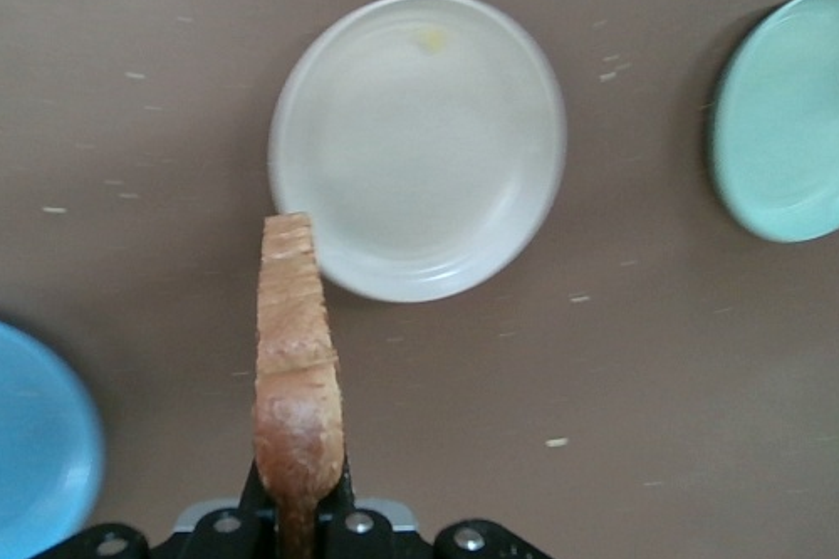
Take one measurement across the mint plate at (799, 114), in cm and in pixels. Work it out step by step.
Actual size ~ 19.0 cm
Edge pixels: (792, 0), (792, 242)
Size in the image = 242 - 0 = 242 px
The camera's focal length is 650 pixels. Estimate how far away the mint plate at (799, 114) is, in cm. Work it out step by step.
Distance from the camera = focal length * actual size / size in the image = 650 * 19.0 / 242 = 51.0 cm
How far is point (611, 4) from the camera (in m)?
0.457
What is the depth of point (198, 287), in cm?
41.9
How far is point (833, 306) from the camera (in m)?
0.597
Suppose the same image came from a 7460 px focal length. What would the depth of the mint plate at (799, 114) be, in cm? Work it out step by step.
Distance from the camera = focal length * actual size / size in the image = 7460 * 19.0 / 242 = 585.7 cm
